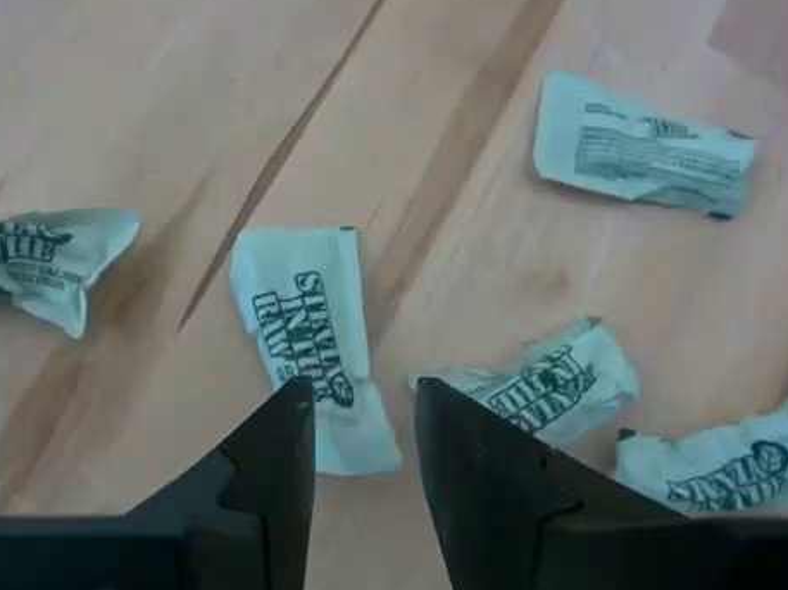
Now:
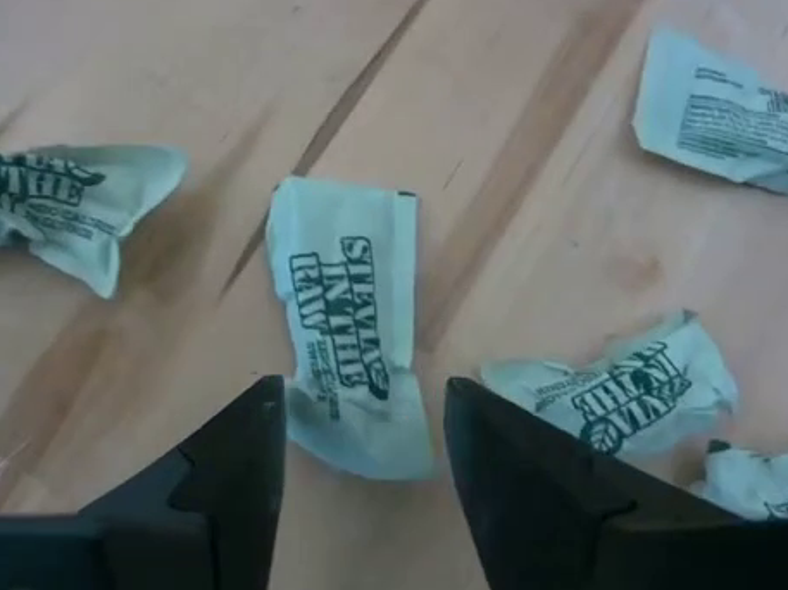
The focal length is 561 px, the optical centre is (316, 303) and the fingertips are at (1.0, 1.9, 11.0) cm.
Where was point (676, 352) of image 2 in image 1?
[581, 353]
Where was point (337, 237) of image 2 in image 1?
[291, 275]
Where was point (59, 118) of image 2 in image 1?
[33, 189]
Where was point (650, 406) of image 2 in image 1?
[557, 401]
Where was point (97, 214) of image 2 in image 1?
[67, 267]
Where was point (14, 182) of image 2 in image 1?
out of view
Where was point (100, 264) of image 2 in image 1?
[72, 309]
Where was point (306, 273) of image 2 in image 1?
[267, 310]
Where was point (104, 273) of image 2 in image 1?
[75, 317]
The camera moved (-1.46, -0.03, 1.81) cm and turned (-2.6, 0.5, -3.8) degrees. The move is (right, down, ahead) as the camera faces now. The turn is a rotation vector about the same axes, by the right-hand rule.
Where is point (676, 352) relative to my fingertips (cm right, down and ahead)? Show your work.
Match in image 1: (581, 353)
Lens distortion: small
Corrected for the turn = (581, 353) rotated by (2.6, -0.5, 3.8) degrees = (571, 344)
Disparity in x = 571 - 676 = -105 px
Pixels from centre = 571 - 316 = 255 px
Depth = (focal length × move right - pixels from centre × move ahead) / disparity = (561 × (-1.46) - 255 × 1.81) / (-105) = (-819.06 - 461.55) / (-105) = -1280.61 / (-105) = 12.2 cm
Right of the camera = (x - centre x) × depth / focal length = (676 - 316) × 12.2 / 561 = 7.8 cm
Down from the camera = (y - centre y) × depth / focal length = (352 - 303) × 12.2 / 561 = 1.1 cm
From the fingertips = (right, down, depth) - fingertips = (7.8, 1.1, 12.2) - (1.0, 1.9, 11.0) = (6.8, -0.8, 1.2) cm
Between the fingers? no
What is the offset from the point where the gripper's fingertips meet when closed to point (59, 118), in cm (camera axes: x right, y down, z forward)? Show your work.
Match in image 1: (33, 189)
Lens distortion: small
Corrected for the turn = (33, 189) rotated by (2.6, -0.5, 3.8) degrees = (33, 143)
Disparity in x = 33 - 59 = -26 px
Pixels from centre = 33 - 316 = -283 px
Depth = (focal length × move right - pixels from centre × move ahead) / disparity = (561 × (-1.46) - (-283) × 1.81) / (-26) = (-819.06 - (-512.23)) / (-26) = -306.83 / (-26) = 11.8 cm
Right of the camera = (x - centre x) × depth / focal length = (59 - 316) × 11.8 / 561 = -5.4 cm
Down from the camera = (y - centre y) × depth / focal length = (118 - 303) × 11.8 / 561 = -3.9 cm
From the fingertips = (right, down, depth) - fingertips = (-5.4, -3.9, 11.8) - (1.0, 1.9, 11.0) = (-6.4, -5.8, 0.8) cm
Between the fingers? no
